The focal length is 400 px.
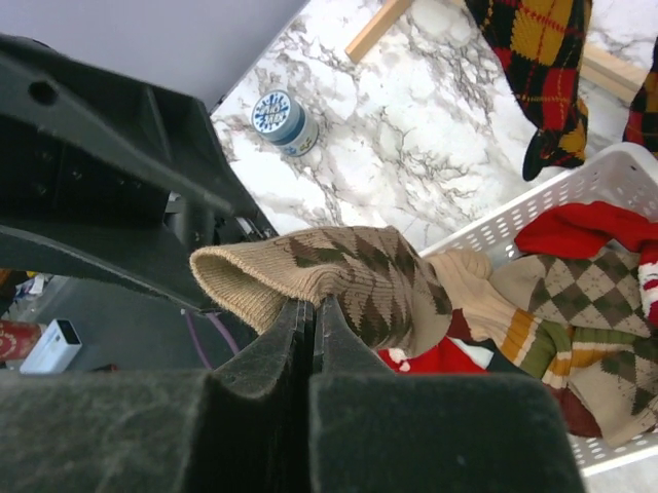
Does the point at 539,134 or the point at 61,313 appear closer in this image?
the point at 539,134

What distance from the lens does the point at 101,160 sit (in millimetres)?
180

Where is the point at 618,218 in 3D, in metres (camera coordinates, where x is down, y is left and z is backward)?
(-0.026, -0.242, -0.337)

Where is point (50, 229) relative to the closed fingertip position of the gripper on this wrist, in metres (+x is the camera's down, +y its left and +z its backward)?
(-0.027, 0.107, -0.011)

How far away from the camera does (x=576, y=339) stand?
34.3 centimetres

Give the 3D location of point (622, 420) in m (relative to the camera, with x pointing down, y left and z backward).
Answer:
(0.132, -0.224, -0.307)

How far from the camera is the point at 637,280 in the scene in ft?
1.12

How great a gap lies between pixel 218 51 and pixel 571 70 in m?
0.59

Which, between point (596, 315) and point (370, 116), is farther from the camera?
point (370, 116)

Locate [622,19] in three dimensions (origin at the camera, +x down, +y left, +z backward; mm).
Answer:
(-242, -305, -418)

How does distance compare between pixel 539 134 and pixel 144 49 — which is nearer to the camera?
pixel 539 134

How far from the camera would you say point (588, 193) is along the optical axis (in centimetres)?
38.5

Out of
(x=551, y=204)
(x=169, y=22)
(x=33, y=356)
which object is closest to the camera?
(x=551, y=204)

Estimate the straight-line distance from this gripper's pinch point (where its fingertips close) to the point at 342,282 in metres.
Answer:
0.01

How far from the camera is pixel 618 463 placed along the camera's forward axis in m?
0.28

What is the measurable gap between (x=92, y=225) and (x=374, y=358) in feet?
0.49

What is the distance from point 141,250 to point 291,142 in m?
0.39

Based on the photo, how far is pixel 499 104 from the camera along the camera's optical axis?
45.9 cm

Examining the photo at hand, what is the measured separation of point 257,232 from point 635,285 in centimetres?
44.3

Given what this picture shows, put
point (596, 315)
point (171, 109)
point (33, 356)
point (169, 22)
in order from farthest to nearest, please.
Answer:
point (33, 356)
point (169, 22)
point (596, 315)
point (171, 109)

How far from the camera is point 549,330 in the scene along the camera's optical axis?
351mm

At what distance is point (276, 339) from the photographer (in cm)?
9.7

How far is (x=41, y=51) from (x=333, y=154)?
42.1cm

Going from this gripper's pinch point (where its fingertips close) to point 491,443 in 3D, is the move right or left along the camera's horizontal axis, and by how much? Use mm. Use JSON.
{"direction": "right", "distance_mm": 17}

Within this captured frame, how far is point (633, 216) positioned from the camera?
351mm

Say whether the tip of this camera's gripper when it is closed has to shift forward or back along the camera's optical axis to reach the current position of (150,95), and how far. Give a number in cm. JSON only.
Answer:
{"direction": "forward", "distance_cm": 1.9}
